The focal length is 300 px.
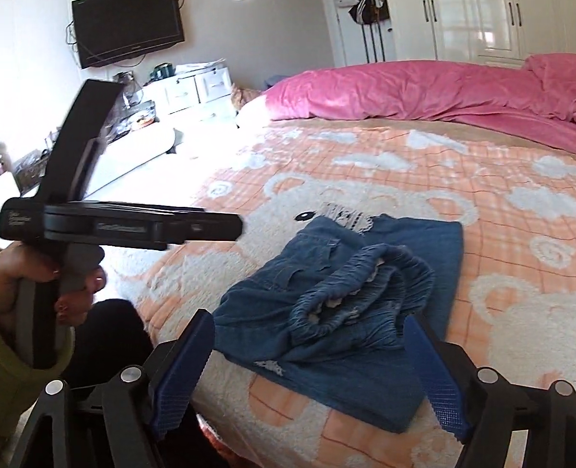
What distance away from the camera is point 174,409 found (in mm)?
74

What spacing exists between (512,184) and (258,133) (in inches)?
30.70

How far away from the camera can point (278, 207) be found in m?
0.475

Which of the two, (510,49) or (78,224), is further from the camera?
(510,49)

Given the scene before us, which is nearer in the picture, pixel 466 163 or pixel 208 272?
pixel 208 272

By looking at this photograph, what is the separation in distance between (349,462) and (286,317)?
0.124m

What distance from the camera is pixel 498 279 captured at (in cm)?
23.7

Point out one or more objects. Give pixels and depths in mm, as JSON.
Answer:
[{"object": "TV", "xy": [127, 24], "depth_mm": 1304}]

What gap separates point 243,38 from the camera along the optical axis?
82.55 inches

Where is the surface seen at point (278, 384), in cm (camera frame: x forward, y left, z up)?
(22.3, 1.0, -12.5)

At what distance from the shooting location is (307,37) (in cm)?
271.0

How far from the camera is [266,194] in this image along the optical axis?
529mm

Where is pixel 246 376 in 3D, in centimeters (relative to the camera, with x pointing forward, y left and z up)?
(23.9, 3.8, -12.6)

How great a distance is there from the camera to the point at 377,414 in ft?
0.545

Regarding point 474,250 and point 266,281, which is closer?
point 266,281

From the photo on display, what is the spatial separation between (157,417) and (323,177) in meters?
0.513

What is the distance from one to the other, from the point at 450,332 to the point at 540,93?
2.770ft

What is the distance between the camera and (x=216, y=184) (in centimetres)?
62.5
